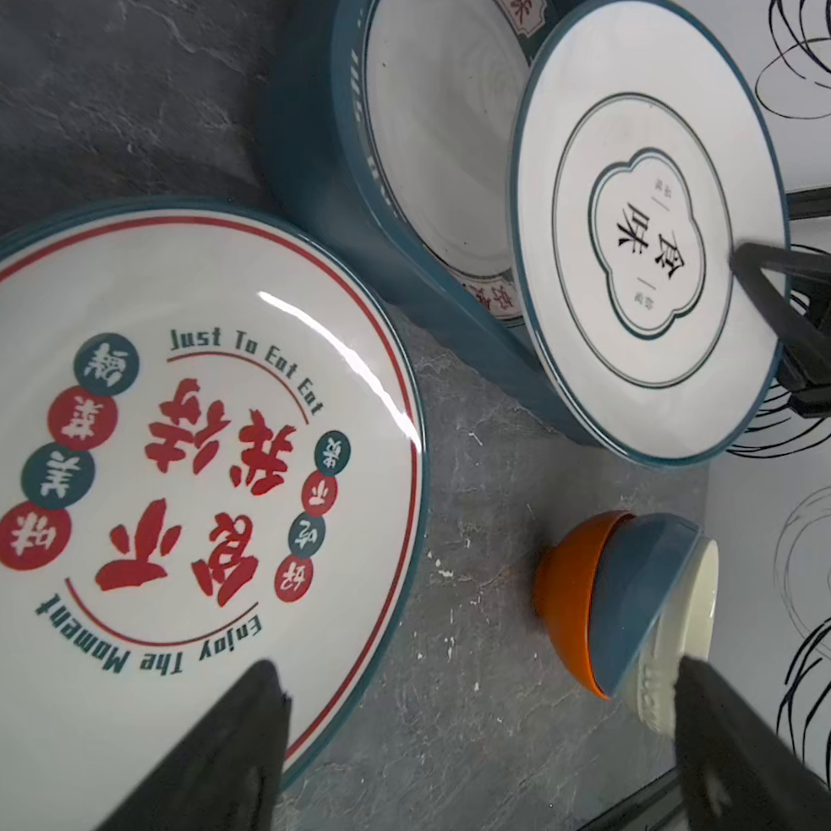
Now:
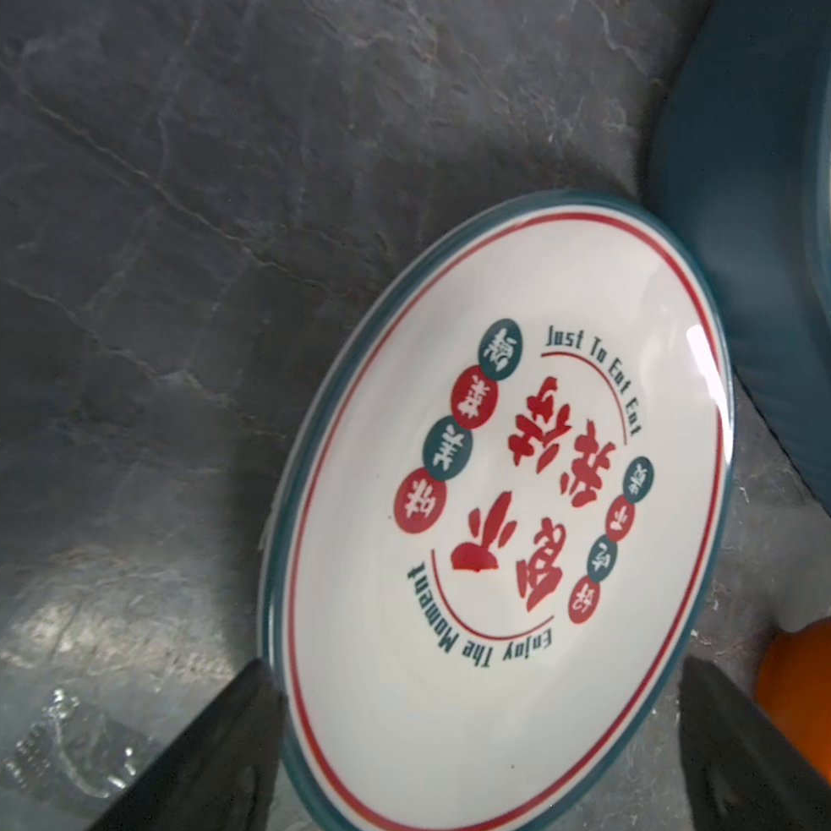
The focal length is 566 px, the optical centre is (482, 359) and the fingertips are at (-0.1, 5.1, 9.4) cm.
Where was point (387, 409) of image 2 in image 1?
out of view
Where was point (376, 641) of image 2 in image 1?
[4, 688]
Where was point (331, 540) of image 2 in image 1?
out of view
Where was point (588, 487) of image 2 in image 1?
[270, 472]
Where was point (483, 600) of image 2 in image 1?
[155, 611]
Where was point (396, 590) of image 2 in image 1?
[24, 630]
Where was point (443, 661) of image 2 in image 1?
[114, 682]
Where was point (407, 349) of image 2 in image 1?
out of view
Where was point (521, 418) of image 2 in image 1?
[157, 425]
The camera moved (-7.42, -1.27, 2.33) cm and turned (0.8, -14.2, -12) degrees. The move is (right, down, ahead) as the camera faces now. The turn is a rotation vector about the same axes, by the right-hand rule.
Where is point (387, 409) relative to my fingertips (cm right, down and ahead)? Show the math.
Same point in image 1: out of view, so can't triangulate
Depth ~ 14.6 cm
Right of the camera = (x - centre x) * depth / focal length = (387 - 482) * 14.6 / 566 = -2.5 cm
Down from the camera = (y - centre y) * depth / focal length = (409 - 359) * 14.6 / 566 = 1.3 cm
Offset = (right, down, depth) - fingertips = (-2.5, 1.3, 14.6) - (-0.1, 5.1, 9.4) = (-2.4, -3.8, 5.2) cm
Between the fingers? no
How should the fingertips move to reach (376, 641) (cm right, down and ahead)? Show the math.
Same point in image 1: (4, 688)
Lens distortion: small
With the camera's turn undone = (4, 688) rotated by (-0.8, 14.2, 12) degrees = (157, 567)
Shift in x = 157 - 376 = -219 px
Pixels from centre = 157 - 482 = -325 px
Depth = (focal length * move right - pixels from centre * move ahead) / shift = (566 * (-7.42) - (-325) * 2.33) / (-219) = (-4199.72 - (-757.25)) / (-219) = -3442.47 / (-219) = 15.7 cm
Right of the camera ~ -2.9 cm
Down from the camera ~ 7.3 cm
Offset = (right, down, depth) - fingertips = (-2.9, 7.3, 15.7) - (-0.1, 5.1, 9.4) = (-2.8, 2.2, 6.3) cm
Between the fingers? no
